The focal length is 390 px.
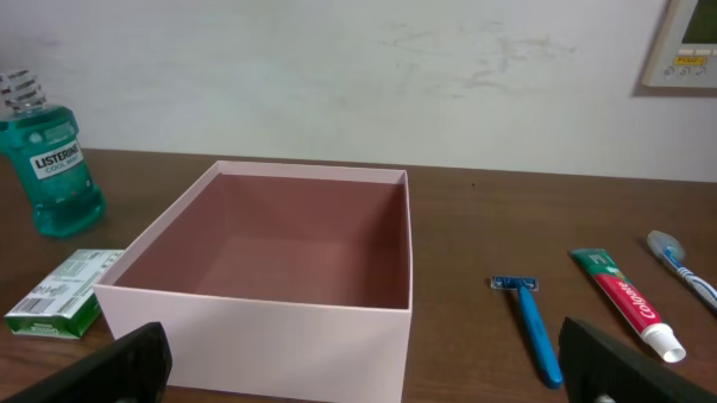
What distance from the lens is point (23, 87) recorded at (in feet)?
1.234

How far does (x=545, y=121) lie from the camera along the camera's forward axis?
0.578 meters

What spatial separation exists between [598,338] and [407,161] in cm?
55.8

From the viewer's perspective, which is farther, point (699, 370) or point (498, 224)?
point (498, 224)

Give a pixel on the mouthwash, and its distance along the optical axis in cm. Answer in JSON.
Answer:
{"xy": [50, 168], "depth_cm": 40.2}

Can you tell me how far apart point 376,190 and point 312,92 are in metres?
0.268

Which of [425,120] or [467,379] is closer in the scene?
[467,379]

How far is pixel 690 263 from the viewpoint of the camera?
414mm

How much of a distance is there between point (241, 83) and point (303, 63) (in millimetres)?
104

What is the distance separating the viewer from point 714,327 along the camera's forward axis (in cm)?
33.3

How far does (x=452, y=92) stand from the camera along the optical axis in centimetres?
57.0

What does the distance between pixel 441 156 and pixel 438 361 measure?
1.264 feet

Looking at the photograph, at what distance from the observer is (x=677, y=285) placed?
37.9cm

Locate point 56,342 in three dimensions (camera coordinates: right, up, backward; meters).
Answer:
(-0.241, -0.113, -0.302)

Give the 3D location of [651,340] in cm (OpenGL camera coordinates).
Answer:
(22.9, -10.9, -30.1)

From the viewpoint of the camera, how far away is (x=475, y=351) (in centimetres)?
30.5

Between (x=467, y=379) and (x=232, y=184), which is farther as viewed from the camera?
(x=232, y=184)

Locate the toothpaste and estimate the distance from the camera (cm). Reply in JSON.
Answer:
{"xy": [626, 304], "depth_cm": 33.1}

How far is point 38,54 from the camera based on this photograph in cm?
59.8
